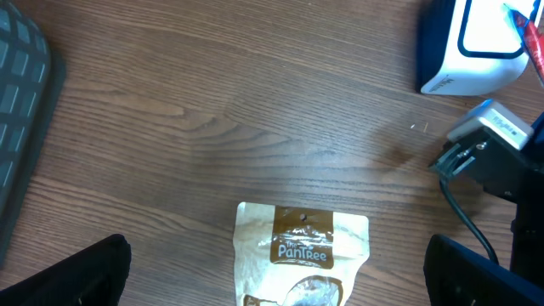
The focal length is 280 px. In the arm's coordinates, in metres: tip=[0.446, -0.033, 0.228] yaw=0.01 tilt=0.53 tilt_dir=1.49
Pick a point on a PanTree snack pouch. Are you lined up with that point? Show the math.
PanTree snack pouch: pixel (303, 246)
Spot straight below the gripper: (260, 196)
Gap right in the picture ≈ 0.047 m
Gap up in the picture ≈ -0.054 m
Picture right, in the arm's axes = (cos(yaw), sin(yaw)) = (cos(0.01), sin(0.01)) = (1.000, 0.010)
Picture up, in the arm's axes = (-sin(yaw), cos(yaw)) = (-0.010, 1.000)
Move = gap right · picture right + gap up · picture up = 0.047 · (1.000, 0.010) + (-0.054) · (-0.010, 1.000) = (0.048, -0.054) m
New position = tip + move = (0.446, -0.033) + (0.048, -0.054) = (0.494, -0.087) m
Length of the move = √(0.048² + (-0.054)²) = 0.072 m
Lined up (within 0.02 m)? 0.072 ≥ 0.02, so no
